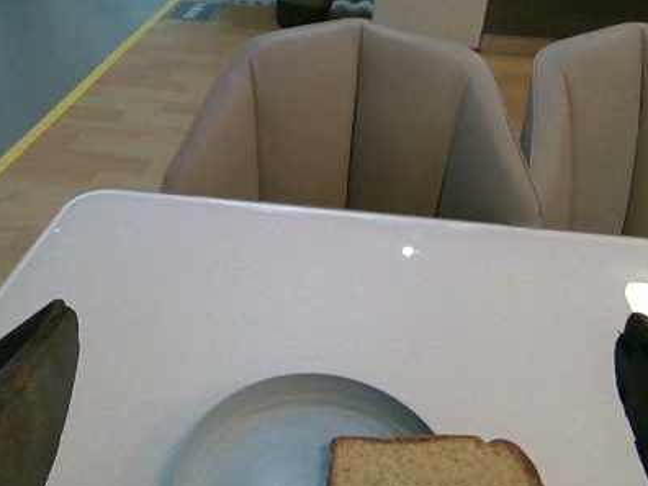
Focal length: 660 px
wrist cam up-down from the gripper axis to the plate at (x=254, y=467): down by 34.2 cm
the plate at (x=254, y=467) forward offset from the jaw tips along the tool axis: 23.3 cm
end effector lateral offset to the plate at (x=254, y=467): left by 3.0 cm
